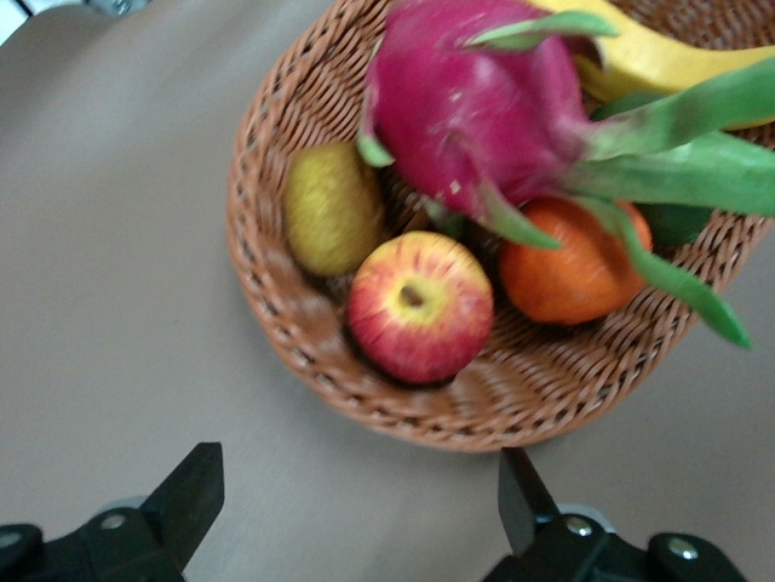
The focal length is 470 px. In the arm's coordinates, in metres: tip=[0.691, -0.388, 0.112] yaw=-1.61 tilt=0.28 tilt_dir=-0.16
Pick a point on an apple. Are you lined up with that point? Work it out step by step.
Apple: pixel (420, 309)
Going straight down, the gripper lands at: (368, 439)
Error right in the picture: about 0.026 m
Error up in the picture: about 0.064 m
Picture right, in the arm's axes = (cos(yaw), sin(yaw)) = (cos(-1.61), sin(-1.61)) = (-0.039, -0.999)
Picture up, in the arm's axes = (-sin(yaw), cos(yaw)) = (0.999, -0.039)
Move = error right * picture right + error up * picture up = 0.026 * (-0.039, -0.999) + 0.064 * (0.999, -0.039) = (0.063, -0.028) m
Target = tip + move = (0.691, -0.388) + (0.063, -0.028) = (0.754, -0.416) m
Distance to move = sqrt(0.063^2 + (-0.028)^2) = 0.069 m
Lined up (within 0.02 m)? 0.069 >= 0.02, so no
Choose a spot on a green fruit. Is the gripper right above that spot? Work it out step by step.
Green fruit: pixel (332, 199)
Going straight down, the gripper lands at: (368, 439)
Error right in the picture: about -0.015 m
Error up in the picture: about 0.118 m
Picture right, in the arm's axes = (cos(yaw), sin(yaw)) = (cos(-1.61), sin(-1.61)) = (-0.039, -0.999)
Picture up, in the arm's axes = (-sin(yaw), cos(yaw)) = (0.999, -0.039)
Move = error right * picture right + error up * picture up = -0.015 * (-0.039, -0.999) + 0.118 * (0.999, -0.039) = (0.118, 0.010) m
Target = tip + move = (0.691, -0.388) + (0.118, 0.010) = (0.809, -0.378) m
Distance to move = sqrt(0.118^2 + 0.010^2) = 0.118 m
Lined up (within 0.02 m)? 0.118 >= 0.02, so no
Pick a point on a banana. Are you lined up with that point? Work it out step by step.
Banana: pixel (642, 60)
Going straight down, the gripper lands at: (368, 439)
Error right in the picture: about 0.157 m
Error up in the picture: about 0.206 m
Picture right, in the arm's axes = (cos(yaw), sin(yaw)) = (cos(-1.61), sin(-1.61)) = (-0.039, -0.999)
Picture up, in the arm's axes = (-sin(yaw), cos(yaw)) = (0.999, -0.039)
Move = error right * picture right + error up * picture up = 0.157 * (-0.039, -0.999) + 0.206 * (0.999, -0.039) = (0.200, -0.165) m
Target = tip + move = (0.691, -0.388) + (0.200, -0.165) = (0.891, -0.553) m
Distance to move = sqrt(0.200^2 + (-0.165)^2) = 0.259 m
Lined up (within 0.02 m)? 0.259 >= 0.02, so no
